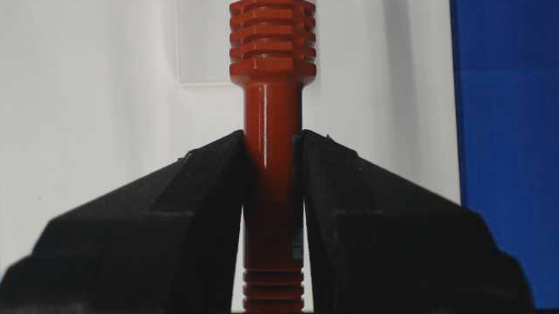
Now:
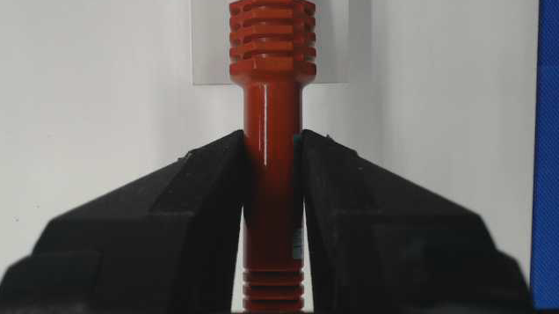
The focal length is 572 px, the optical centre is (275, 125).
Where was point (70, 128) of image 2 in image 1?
[83, 123]
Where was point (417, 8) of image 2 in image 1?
[355, 26]
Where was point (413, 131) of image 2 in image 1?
[357, 123]
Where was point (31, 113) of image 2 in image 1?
[52, 111]
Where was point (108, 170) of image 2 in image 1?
[113, 156]
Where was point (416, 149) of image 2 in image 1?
[360, 138]
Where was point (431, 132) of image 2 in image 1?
[371, 124]
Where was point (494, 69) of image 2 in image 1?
[419, 73]
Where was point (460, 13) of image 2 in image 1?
[388, 30]
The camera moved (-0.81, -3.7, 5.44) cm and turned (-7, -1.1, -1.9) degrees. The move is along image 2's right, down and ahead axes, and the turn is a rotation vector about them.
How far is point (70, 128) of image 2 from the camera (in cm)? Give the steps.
Match in image 1: (83, 123)
Lens distortion: small
Corrected for the turn = (83, 123) rotated by (7, 1.1, 1.9) degrees = (95, 47)
Shift in y = 47 − 128 = -81 px
Pixels from centre = 47 − 125 = -78 px
Depth = (focal length × move down − pixels from centre × move ahead) / shift = (572 × (-3.7) − (-78) × 5.44) / (-81) = (-2116.4 − (-424.32)) / (-81) = -1692.08 / (-81) = 20.9 cm
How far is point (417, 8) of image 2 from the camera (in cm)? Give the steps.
Match in image 1: (355, 26)
Lens distortion: small
Corrected for the turn = (355, 26) rotated by (7, 1.1, 1.9) degrees = (373, -45)
Shift in y = -45 − 8 = -53 px
Pixels from centre = -45 − 125 = -170 px
Depth = (focal length × move down − pixels from centre × move ahead) / shift = (572 × (-3.7) − (-170) × 5.44) / (-53) = (-2116.4 − (-924.8)) / (-53) = -1191.6 / (-53) = 22.5 cm
